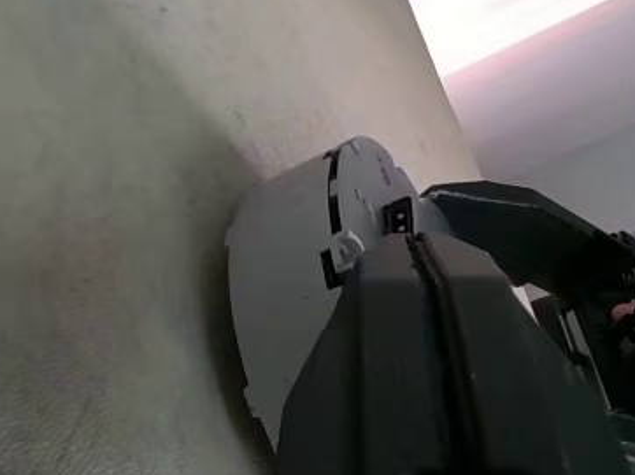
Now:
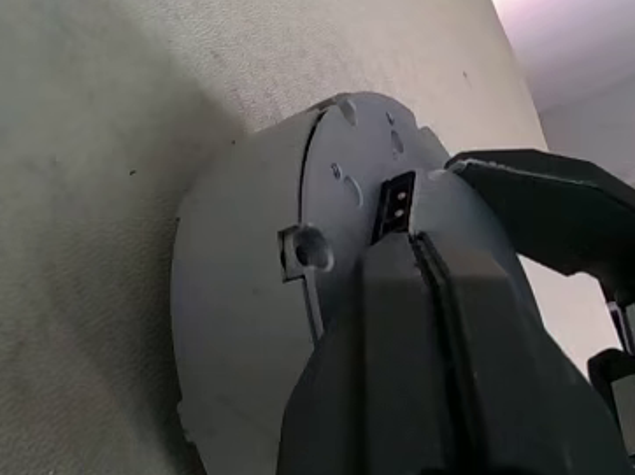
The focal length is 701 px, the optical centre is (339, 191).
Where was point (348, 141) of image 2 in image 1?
[360, 172]
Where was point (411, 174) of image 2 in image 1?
[407, 199]
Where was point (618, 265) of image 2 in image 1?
[556, 277]
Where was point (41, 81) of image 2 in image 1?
[130, 128]
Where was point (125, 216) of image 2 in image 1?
[190, 232]
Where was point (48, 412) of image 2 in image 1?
[154, 368]
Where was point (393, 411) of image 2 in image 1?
on the gripper
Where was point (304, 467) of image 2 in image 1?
on the gripper
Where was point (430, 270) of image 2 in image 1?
on the gripper
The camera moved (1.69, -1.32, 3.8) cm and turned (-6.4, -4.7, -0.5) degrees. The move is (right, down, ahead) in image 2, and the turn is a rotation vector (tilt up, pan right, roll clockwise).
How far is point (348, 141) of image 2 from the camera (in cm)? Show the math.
Match in image 1: (360, 172)
Lens distortion: small
Corrected for the turn = (360, 172) rotated by (6.4, 4.7, 0.5) degrees = (419, 93)
Parallax in x = 419 − 348 = 71 px
Pixels from centre = 419 − 339 = 80 px
Depth = (focal length × move right − pixels from centre × move ahead) / parallax = (701 × 1.69 − 80 × 3.8) / 71 = (1184.69 − 304) / 71 = 880.69 / 71 = 12.4 cm
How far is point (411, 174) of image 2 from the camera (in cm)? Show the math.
Match in image 1: (407, 199)
Lens distortion: small
Corrected for the turn = (407, 199) rotated by (6.4, 4.7, 0.5) degrees = (466, 121)
Parallax in x = 466 − 411 = 55 px
Pixels from centre = 466 − 339 = 127 px
Depth = (focal length × move right − pixels from centre × move ahead) / parallax = (701 × 1.69 − 127 × 3.8) / 55 = (1184.69 − 482.6) / 55 = 702.09 / 55 = 12.8 cm
